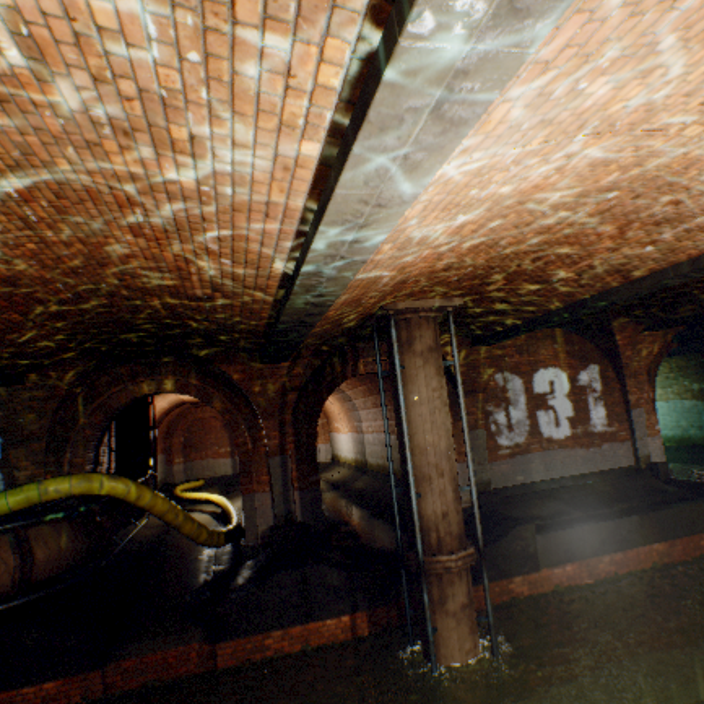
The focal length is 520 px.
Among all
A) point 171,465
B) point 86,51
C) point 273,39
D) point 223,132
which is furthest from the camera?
point 171,465

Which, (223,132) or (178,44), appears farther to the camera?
(223,132)

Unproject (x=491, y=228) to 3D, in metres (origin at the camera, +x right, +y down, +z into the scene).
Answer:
(1.48, -1.30, 5.43)

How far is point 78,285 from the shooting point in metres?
6.02

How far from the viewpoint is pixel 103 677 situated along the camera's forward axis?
8.89 meters

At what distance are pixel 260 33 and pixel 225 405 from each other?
10.6 meters

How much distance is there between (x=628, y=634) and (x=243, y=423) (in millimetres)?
9768

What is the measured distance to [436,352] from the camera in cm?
900

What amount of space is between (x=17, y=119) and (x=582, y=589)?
1237 centimetres

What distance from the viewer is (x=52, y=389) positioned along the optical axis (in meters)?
10.6

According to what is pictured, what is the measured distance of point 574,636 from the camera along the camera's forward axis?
10792 millimetres

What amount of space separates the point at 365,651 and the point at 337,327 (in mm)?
6187

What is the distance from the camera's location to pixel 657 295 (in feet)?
35.4

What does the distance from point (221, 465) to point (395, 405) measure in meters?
24.8

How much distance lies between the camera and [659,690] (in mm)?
11041

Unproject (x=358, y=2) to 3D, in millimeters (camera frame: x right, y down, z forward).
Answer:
(28, -1287, 1940)

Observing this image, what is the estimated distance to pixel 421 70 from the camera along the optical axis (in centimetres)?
209

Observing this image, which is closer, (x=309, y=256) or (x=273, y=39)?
(x=273, y=39)

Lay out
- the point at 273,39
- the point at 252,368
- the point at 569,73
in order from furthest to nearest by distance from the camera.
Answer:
the point at 252,368 > the point at 569,73 > the point at 273,39

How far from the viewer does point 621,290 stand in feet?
24.8

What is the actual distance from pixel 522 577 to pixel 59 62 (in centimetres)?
1139

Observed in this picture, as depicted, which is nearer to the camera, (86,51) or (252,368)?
(86,51)

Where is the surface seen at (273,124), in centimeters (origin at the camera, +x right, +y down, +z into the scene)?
(-40, -119, 277)
